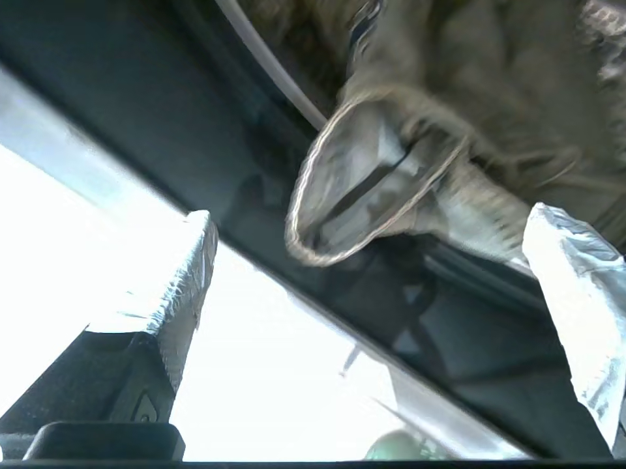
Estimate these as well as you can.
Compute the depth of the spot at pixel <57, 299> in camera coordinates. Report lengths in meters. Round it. 0.59 meters
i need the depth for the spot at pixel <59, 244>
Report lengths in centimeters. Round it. 60 centimeters
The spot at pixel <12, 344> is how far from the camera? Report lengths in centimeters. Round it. 58 centimeters
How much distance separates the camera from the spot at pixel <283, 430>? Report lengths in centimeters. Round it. 61 centimeters
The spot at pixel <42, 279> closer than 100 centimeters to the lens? yes
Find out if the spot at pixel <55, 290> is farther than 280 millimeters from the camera yes
